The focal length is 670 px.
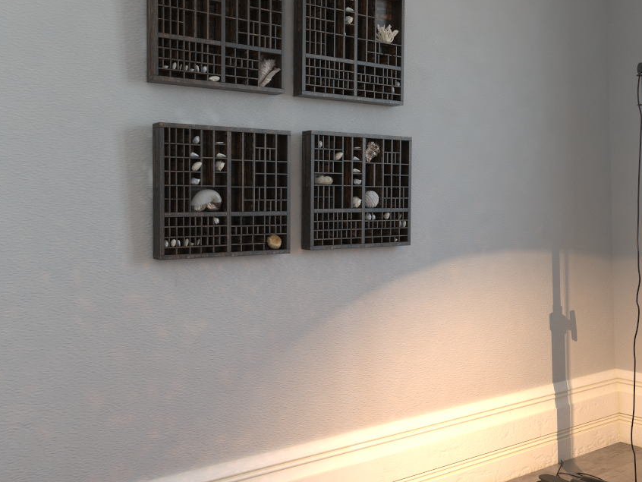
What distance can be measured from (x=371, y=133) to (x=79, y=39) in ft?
3.65

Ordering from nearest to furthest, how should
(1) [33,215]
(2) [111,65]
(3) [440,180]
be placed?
(1) [33,215] → (2) [111,65] → (3) [440,180]

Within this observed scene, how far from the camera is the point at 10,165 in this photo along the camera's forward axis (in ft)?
5.96

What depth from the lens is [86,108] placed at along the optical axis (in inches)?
76.1

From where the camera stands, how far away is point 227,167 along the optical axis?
6.96 feet

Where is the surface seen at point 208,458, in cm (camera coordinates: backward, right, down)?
(-217, -36, 70)

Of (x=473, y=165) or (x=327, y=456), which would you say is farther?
(x=473, y=165)

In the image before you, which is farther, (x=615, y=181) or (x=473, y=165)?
(x=615, y=181)

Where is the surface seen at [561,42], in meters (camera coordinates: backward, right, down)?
(-3.23, 1.15, -0.95)

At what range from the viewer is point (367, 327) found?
2553mm

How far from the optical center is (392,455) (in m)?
2.57

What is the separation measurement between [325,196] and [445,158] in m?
0.68

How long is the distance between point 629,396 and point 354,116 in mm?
2059

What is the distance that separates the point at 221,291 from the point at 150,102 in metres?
0.64

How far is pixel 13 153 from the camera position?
5.97 ft

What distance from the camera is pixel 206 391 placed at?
7.11ft

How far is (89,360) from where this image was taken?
6.39ft

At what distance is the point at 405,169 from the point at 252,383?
0.99 metres

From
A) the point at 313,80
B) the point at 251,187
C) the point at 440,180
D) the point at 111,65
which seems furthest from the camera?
the point at 440,180

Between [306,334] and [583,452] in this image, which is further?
[583,452]

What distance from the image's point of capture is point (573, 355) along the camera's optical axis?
10.8ft

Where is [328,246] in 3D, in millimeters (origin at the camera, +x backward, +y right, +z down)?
(-2371, 25, 18)

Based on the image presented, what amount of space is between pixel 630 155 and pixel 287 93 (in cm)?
195
